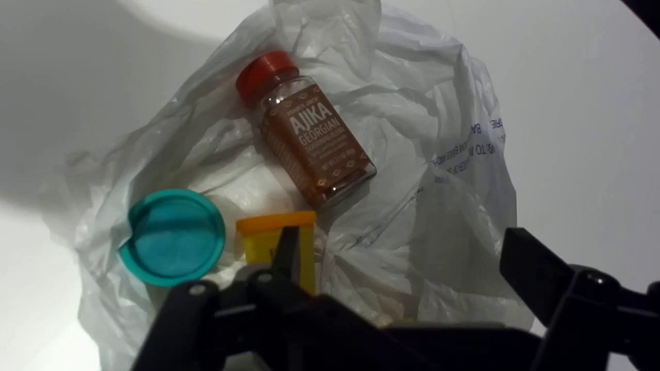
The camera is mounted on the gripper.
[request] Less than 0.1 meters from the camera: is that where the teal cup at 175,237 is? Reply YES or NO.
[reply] NO
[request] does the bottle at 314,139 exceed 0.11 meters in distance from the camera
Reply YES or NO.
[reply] YES
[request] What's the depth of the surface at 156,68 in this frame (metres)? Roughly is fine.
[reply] 0.26 meters.
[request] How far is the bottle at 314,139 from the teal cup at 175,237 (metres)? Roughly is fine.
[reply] ~0.10 meters
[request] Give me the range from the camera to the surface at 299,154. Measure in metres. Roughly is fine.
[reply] Roughly 0.23 meters.
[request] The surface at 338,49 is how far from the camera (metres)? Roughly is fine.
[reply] I'd say 0.28 meters.
